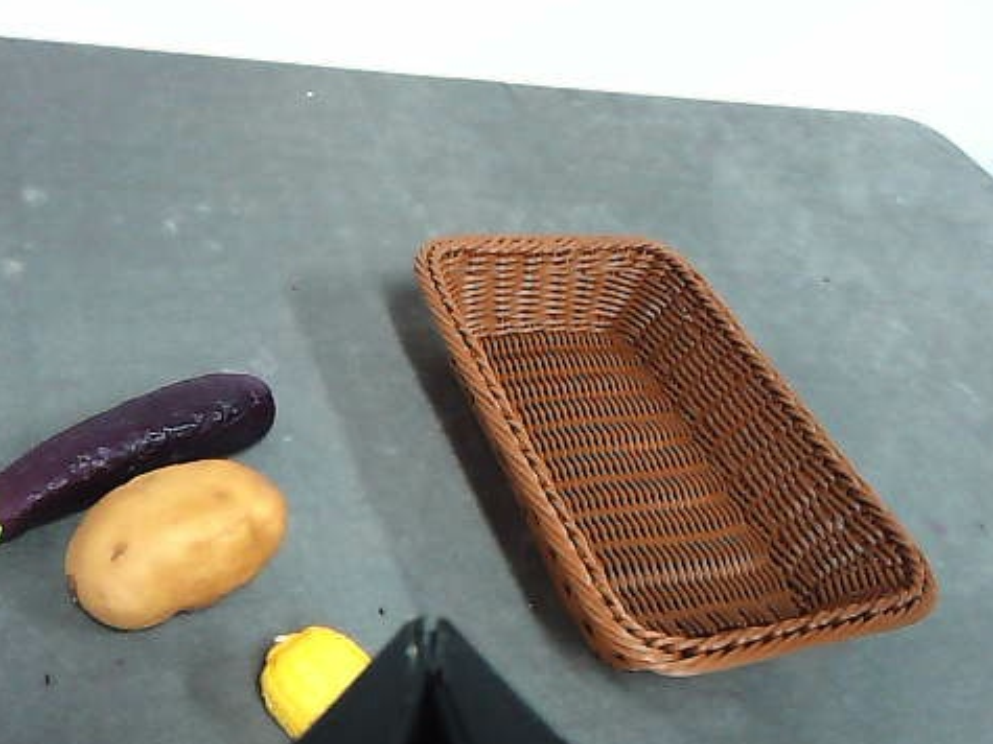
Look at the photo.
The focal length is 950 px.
(1) Suppose a camera move to centre the potato at 182,536 is too large. Which side of centre will the potato at 182,536 end up on, left or right?
Solution: Right
(2) To move the yellow corn cob at 312,665 farther from the middle of the picture, which way would it have to go, left or right?
Solution: Left
(3) Is the potato at 182,536 lost if only the right half of the frame is kept?
Solution: Yes
